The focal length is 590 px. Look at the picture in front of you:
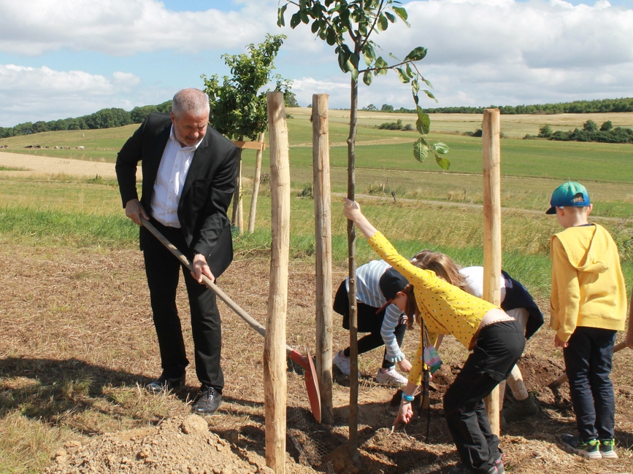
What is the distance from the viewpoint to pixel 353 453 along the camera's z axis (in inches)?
127

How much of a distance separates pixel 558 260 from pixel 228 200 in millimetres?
1894

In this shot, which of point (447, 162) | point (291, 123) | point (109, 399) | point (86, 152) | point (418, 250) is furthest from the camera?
point (291, 123)

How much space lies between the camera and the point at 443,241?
10538 mm

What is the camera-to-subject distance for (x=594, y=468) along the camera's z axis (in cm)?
308

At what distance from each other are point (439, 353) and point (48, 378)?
9.53 ft

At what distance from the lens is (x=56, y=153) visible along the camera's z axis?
54.6 m

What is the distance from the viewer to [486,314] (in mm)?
2867

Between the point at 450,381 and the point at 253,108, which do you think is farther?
the point at 253,108

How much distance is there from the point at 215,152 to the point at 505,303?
1.97 m

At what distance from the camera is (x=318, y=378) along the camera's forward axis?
338 cm

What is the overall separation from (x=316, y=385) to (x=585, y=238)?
165cm

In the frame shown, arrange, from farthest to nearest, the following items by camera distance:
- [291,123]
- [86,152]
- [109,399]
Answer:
[291,123]
[86,152]
[109,399]

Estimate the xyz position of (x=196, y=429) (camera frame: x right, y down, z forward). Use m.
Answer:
(-0.61, 0.98, 2.97)

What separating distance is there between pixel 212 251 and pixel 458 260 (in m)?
4.77

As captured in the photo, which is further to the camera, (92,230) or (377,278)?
(92,230)

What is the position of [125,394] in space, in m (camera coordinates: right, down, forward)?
(-1.21, 1.00, 3.73)

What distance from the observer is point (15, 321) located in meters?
5.00

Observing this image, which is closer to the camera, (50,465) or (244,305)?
(50,465)

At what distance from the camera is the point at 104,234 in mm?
7955

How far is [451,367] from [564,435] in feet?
3.36

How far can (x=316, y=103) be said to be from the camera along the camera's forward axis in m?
2.93

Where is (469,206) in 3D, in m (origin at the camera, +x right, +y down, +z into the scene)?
(5.78, -1.17, 22.27)
